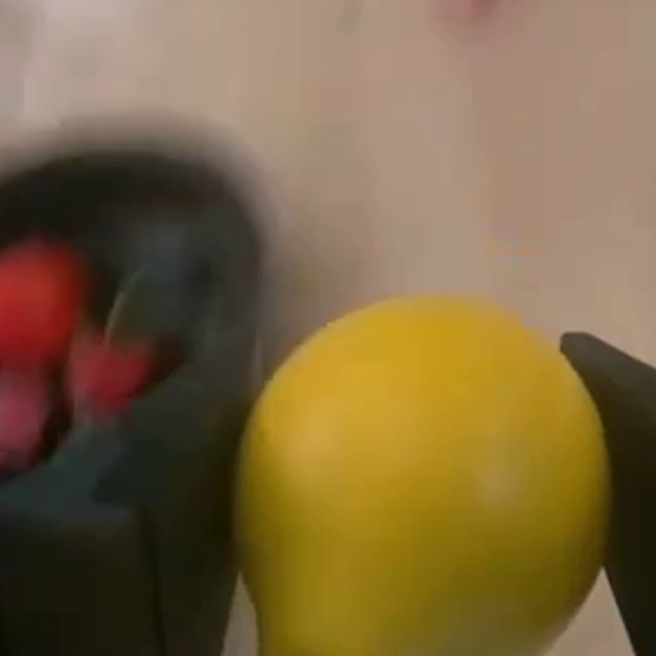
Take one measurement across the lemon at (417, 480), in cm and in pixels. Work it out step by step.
True span: about 4.0 cm
Edges: (239, 480), (608, 480)
Apparent span = 608 - 239 = 369 px
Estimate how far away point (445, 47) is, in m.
0.30
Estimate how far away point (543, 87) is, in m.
0.28
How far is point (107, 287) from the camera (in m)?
0.30
